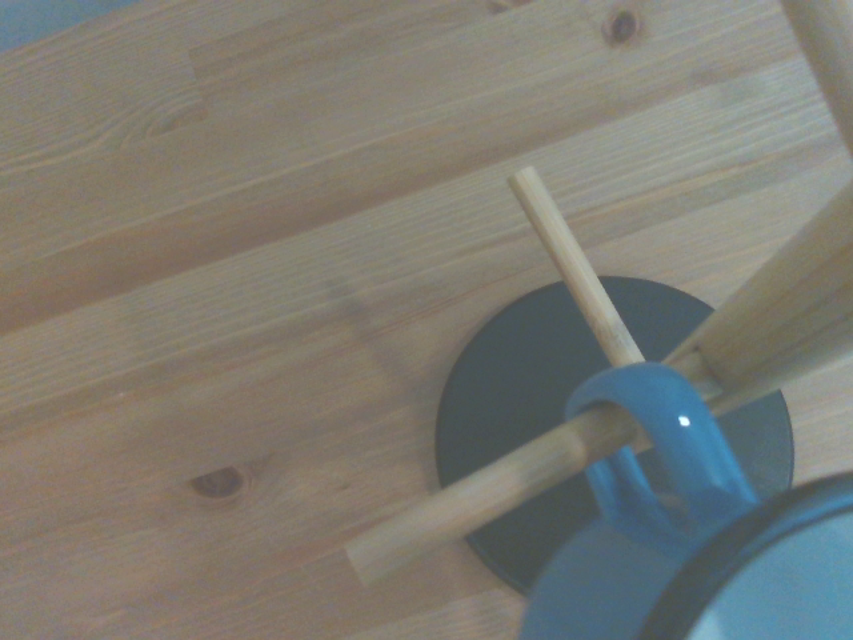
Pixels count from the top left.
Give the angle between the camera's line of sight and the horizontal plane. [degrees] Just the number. 75
